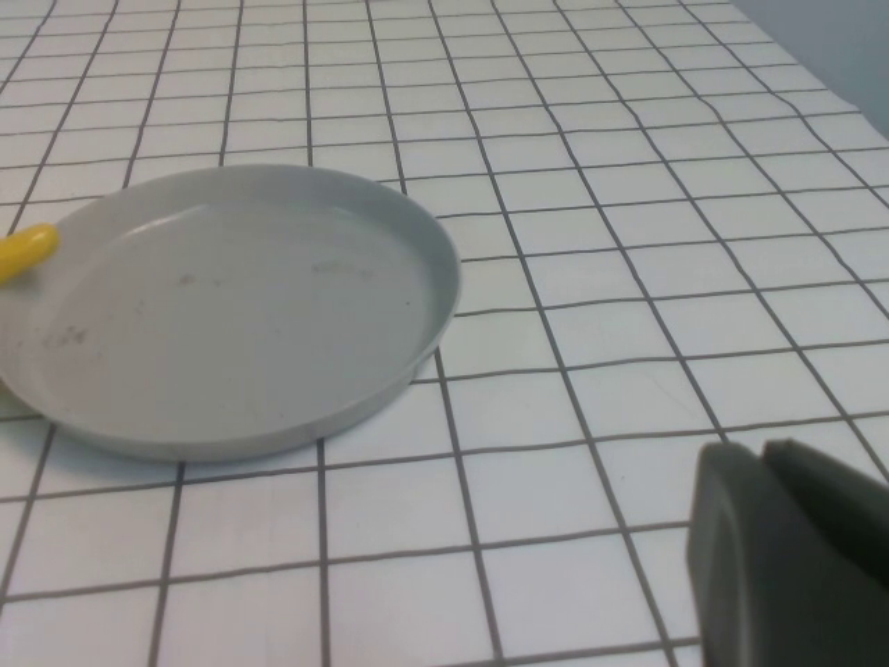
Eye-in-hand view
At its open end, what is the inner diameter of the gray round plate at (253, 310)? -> 0.186 metres
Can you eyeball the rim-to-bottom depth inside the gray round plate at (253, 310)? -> 0.015 metres
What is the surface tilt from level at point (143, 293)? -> 1°
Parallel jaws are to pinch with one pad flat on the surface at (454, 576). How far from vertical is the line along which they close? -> 0°
